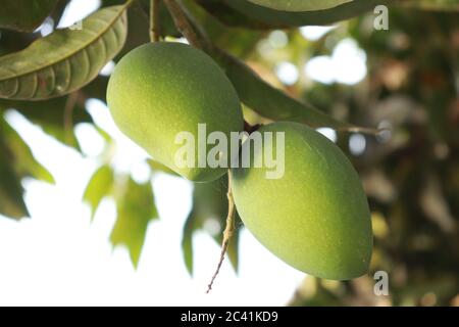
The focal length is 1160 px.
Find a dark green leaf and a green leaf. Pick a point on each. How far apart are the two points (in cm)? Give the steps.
Dark green leaf: pixel (207, 212), depth ≈ 97.3 cm
Green leaf: pixel (274, 99), depth ≈ 79.2 cm
Difference across the image ≈ 9.8 cm
Depth difference = 97.3 - 79.2 = 18.1 cm
Straight-line distance = √(difference across the image² + depth difference²) = √(9.8² + 18.1²) = 20.6 cm
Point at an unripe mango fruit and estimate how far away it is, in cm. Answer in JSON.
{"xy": [307, 205], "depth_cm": 64.1}
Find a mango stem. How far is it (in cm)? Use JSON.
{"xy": [226, 229], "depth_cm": 68.6}
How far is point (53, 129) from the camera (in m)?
1.005
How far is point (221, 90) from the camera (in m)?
0.650
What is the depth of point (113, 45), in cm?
76.2
